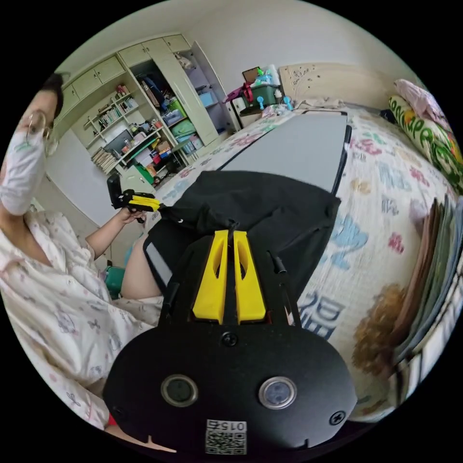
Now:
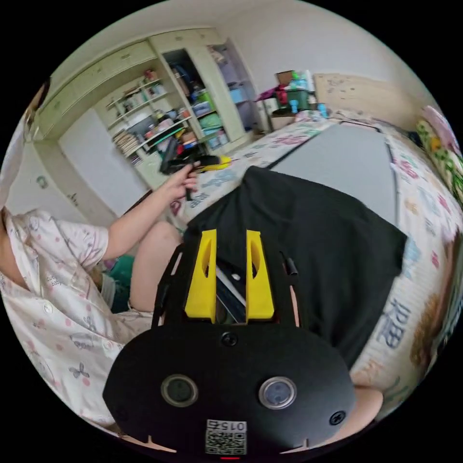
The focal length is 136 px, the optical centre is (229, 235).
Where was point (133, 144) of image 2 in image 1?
[111, 161]
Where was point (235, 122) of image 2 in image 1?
[207, 126]
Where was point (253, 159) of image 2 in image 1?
[206, 166]
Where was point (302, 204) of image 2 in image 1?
[222, 206]
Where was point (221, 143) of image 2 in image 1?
[195, 148]
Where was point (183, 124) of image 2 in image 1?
[157, 135]
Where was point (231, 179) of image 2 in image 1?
[184, 188]
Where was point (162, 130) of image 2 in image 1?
[137, 144]
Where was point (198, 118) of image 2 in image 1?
[170, 127]
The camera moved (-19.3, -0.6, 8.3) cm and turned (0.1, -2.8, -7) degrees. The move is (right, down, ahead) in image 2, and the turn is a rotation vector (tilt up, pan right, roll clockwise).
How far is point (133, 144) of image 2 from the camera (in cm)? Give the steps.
Match in image 1: (111, 161)
Lens distortion: too large to triangulate
Estimated depth ≈ 165.7 cm
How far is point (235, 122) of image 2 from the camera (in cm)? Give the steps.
Match in image 1: (207, 126)
Lens distortion: too large to triangulate
Estimated depth ≈ 238.9 cm
